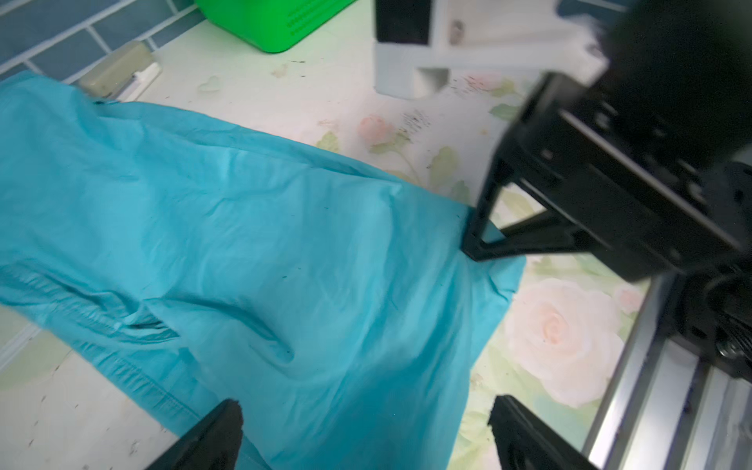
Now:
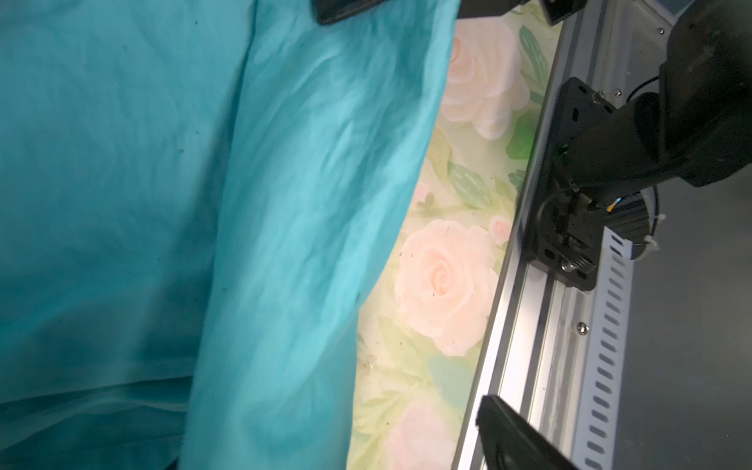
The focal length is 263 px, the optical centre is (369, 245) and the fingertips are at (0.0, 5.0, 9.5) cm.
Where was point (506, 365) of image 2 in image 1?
[632, 439]
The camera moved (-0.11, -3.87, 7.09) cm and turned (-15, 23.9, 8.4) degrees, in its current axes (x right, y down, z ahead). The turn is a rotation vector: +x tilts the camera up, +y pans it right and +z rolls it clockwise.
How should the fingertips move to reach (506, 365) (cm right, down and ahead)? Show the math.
Match in image 1: (632, 439)
Lens distortion: small
With the camera's turn undone = (632, 439) rotated by (15, -23.9, -8.4) degrees = (468, 297)
Parallax in y = 297 - 365 = -68 px
Pixels from centre = 297 - 245 = 52 px
Depth = (focal length * move down - pixels from centre * move ahead) / parallax = (263 * (-3.87) - 52 * 7.09) / (-68) = (-1017.81 - 368.68) / (-68) = -1386.49 / (-68) = 20.4 cm
Right of the camera ≈ 10.6 cm
Down from the camera ≈ 8.7 cm
Offset = (right, down, depth) - fingertips = (10.6, 8.7, 20.4) - (0.0, 5.0, 9.5) = (10.6, 3.7, 10.9) cm
Between the fingers? no
